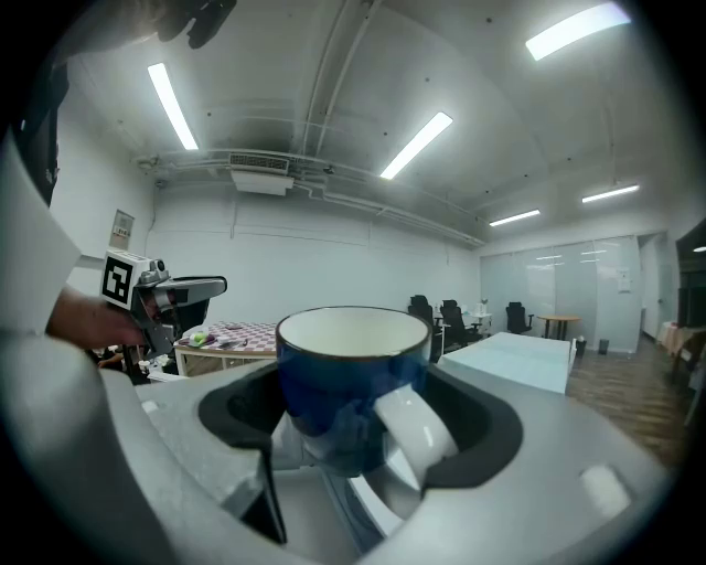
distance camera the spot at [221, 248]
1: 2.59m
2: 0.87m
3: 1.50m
1
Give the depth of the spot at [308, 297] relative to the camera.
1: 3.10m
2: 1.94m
1
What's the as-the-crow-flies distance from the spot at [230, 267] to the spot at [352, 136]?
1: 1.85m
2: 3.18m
2
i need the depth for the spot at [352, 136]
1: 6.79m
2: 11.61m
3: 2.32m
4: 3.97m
3
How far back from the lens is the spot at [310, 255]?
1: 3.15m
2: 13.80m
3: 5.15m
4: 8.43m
1
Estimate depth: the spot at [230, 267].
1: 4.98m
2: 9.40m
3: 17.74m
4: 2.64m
4
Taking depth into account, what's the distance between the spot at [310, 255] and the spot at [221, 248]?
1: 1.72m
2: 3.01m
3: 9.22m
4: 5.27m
1
